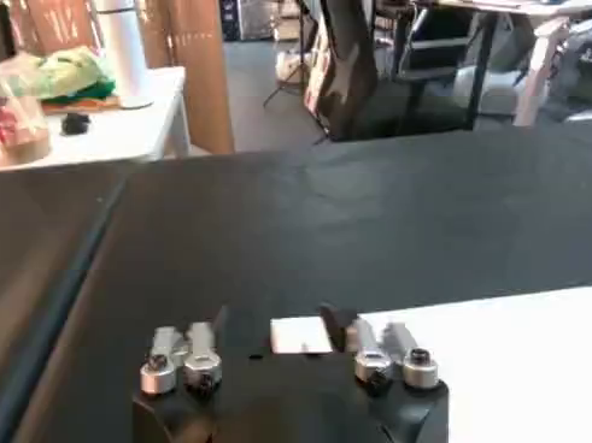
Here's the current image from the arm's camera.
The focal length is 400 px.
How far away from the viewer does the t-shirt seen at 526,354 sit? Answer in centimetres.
24.8 centimetres
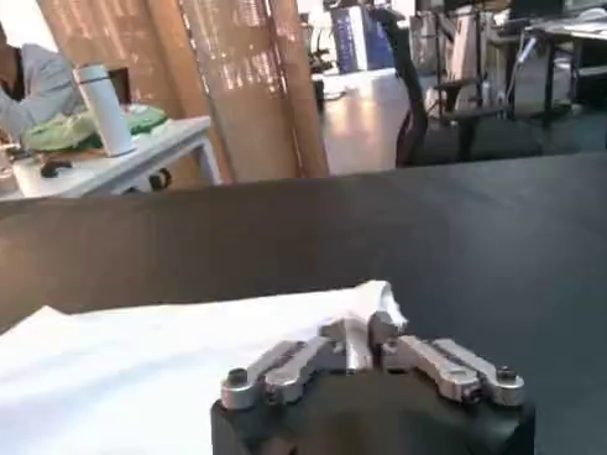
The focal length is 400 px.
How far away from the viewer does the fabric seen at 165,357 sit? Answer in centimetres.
27.9 centimetres
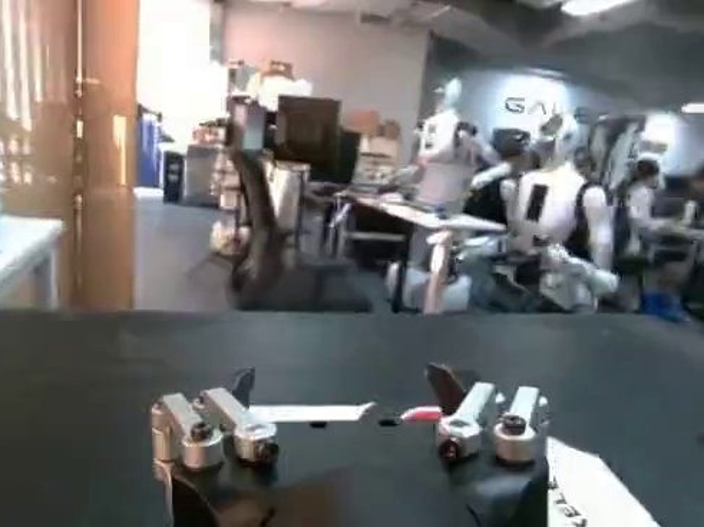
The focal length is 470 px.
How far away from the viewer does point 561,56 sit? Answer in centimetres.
582.6 centimetres
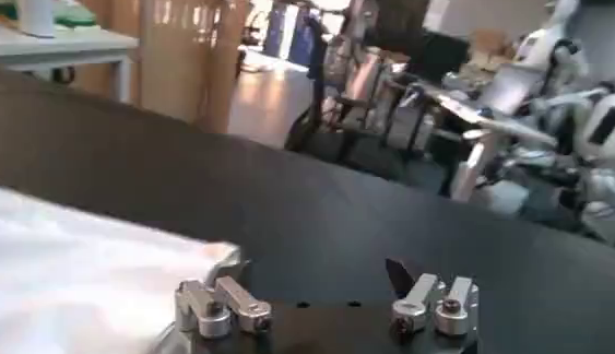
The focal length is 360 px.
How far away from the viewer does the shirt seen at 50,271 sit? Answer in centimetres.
22.8 centimetres
